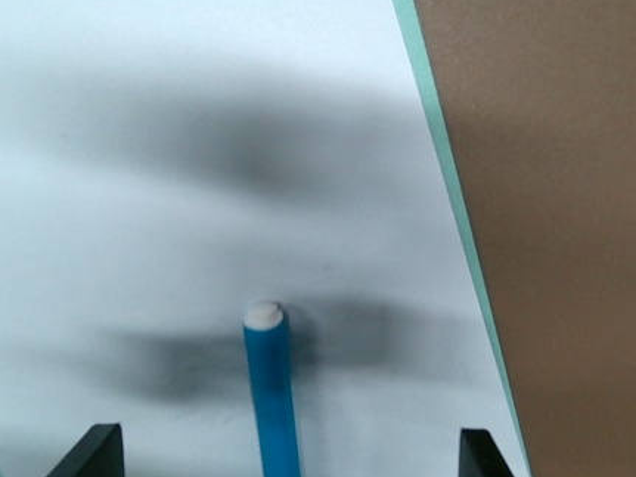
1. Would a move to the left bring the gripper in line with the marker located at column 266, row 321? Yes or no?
Yes.
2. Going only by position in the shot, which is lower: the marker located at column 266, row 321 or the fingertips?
The fingertips.
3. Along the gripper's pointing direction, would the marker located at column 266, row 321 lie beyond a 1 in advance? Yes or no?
Yes.
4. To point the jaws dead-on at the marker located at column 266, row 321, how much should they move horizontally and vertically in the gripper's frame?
Left 0.6 in, then up 0.8 in.
